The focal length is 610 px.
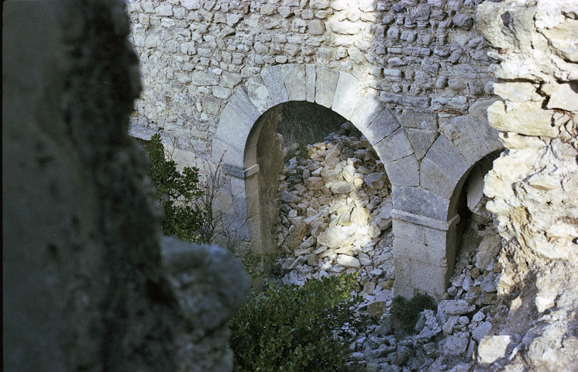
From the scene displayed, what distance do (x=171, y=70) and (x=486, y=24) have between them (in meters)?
5.06

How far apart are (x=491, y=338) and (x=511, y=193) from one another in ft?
2.58

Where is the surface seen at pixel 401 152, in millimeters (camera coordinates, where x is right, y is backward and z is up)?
(1118, -6078, 334)

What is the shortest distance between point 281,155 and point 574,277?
5641 millimetres

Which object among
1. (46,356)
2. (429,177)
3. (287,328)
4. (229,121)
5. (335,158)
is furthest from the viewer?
(335,158)

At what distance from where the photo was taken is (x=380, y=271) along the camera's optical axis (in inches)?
289

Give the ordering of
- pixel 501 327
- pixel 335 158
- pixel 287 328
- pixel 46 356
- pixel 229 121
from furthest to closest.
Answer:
1. pixel 335 158
2. pixel 229 121
3. pixel 287 328
4. pixel 501 327
5. pixel 46 356

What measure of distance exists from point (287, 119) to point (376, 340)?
5.37 metres

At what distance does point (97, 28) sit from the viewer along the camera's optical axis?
94cm

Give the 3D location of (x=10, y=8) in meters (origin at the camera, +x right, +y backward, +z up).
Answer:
(-0.41, -0.90, 0.26)

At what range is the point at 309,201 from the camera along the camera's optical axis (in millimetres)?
8633

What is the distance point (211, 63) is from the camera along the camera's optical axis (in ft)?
23.2

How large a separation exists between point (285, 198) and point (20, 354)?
24.7ft

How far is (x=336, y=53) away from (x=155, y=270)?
5.35 m

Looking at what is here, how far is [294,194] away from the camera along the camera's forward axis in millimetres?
8555

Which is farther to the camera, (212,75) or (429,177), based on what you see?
(212,75)

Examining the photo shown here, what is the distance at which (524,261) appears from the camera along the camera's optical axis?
117 inches

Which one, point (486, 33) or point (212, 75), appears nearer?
point (486, 33)

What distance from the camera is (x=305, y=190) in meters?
8.69

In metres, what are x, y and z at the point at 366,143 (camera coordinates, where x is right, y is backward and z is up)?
(1.15, -9.13, 0.63)

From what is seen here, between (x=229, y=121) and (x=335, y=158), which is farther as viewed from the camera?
(x=335, y=158)

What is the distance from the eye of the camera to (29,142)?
900 millimetres

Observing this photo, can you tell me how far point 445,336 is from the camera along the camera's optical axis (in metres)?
5.95
